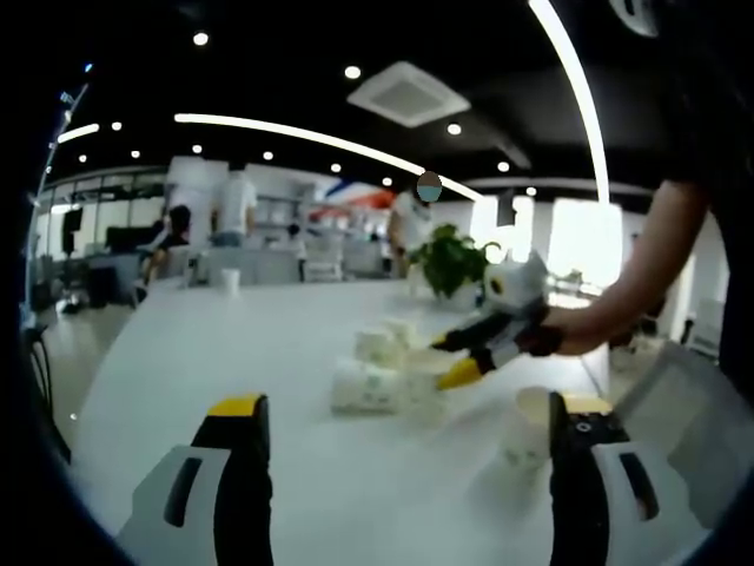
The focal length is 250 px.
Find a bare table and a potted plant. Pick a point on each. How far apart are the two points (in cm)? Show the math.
Bare table: pixel (236, 342), depth ≈ 42.7 cm
Potted plant: pixel (454, 260), depth ≈ 83.4 cm
Difference across the image ≈ 55.7 cm
Depth difference = 83.4 - 42.7 = 40.7 cm
Straight-line distance = sqrt(difference across the image^2 + depth difference^2) = sqrt(55.7^2 + 40.7^2) = 69.0 cm
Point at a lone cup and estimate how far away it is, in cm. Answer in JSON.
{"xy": [230, 280], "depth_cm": 74.7}
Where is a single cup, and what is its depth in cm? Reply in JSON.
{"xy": [530, 430], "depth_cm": 16.8}
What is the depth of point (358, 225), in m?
5.682
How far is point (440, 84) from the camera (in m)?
1.665
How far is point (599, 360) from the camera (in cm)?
49.1
